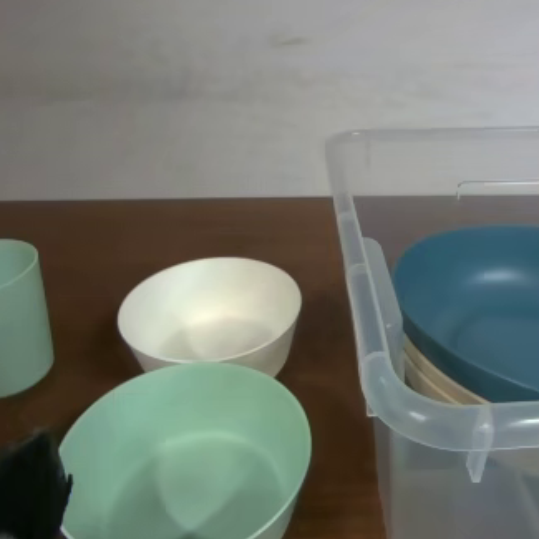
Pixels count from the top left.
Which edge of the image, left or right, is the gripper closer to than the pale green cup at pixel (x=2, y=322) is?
right
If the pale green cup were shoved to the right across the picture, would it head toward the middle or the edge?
the middle
